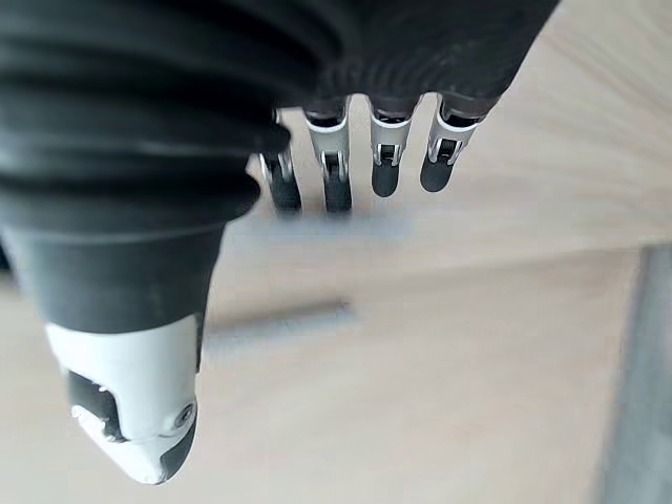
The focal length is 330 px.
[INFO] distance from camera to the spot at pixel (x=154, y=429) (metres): 0.072
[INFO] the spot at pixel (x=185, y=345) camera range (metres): 0.065
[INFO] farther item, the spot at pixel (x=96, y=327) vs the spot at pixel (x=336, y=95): spot at pixel (x=336, y=95)
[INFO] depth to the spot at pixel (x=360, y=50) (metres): 0.065
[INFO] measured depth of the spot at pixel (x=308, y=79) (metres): 0.064
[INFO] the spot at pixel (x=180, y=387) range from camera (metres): 0.070
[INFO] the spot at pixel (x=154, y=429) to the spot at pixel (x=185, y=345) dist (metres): 0.023
